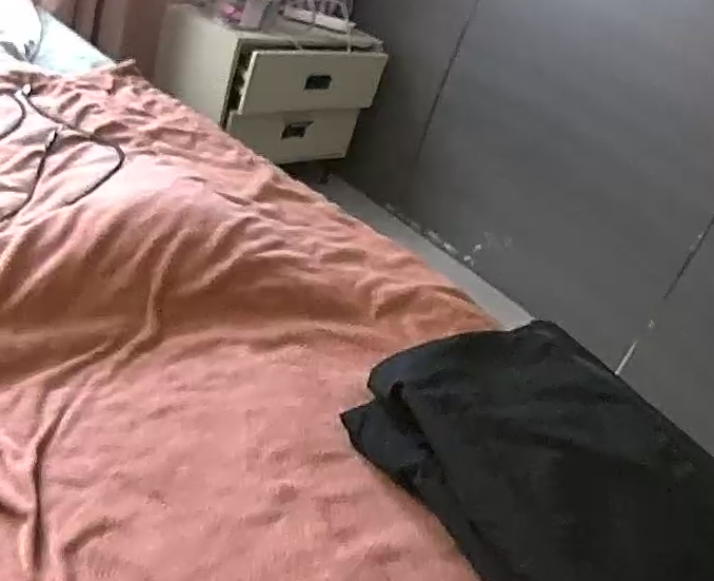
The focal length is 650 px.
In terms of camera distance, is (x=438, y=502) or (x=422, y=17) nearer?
(x=438, y=502)

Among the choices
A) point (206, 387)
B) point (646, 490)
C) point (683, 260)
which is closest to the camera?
point (646, 490)

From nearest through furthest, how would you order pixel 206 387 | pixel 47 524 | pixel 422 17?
1. pixel 47 524
2. pixel 206 387
3. pixel 422 17

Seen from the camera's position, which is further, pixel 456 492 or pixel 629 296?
pixel 629 296

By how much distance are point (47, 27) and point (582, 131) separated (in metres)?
1.07

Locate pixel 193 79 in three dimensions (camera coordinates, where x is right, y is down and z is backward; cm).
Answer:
(-37.3, -48.1, -137.8)

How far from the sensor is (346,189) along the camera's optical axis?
66.84 inches

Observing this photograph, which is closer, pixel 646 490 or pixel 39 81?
pixel 646 490

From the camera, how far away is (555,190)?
131.9 centimetres

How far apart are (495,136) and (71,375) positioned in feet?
3.80

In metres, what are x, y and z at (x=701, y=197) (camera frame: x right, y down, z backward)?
(0.635, -0.204, -1.103)

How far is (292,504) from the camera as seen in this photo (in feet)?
1.20

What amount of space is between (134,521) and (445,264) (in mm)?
1241

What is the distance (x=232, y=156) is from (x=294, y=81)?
0.71 metres

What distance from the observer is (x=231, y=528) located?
0.34 meters

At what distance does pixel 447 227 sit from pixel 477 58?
40.8 centimetres

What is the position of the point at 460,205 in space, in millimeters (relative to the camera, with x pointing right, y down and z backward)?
(234, -201, -1492)

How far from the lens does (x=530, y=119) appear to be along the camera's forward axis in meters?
1.32

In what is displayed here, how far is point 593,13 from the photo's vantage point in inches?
46.04

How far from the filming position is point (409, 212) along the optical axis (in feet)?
5.22

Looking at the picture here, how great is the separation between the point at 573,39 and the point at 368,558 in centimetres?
117.9

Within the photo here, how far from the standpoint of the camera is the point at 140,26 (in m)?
1.41

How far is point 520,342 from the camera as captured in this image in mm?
468
